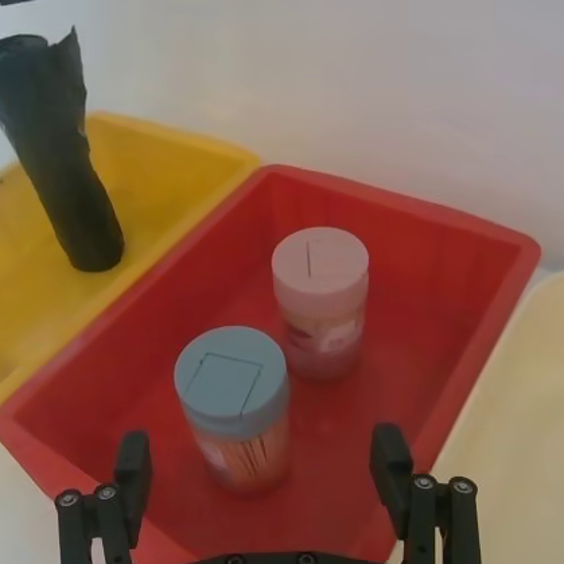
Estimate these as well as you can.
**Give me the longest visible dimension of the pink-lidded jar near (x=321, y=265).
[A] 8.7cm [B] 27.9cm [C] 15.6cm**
A

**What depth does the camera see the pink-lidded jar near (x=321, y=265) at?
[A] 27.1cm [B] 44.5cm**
A

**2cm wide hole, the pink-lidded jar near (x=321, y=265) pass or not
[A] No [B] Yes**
A

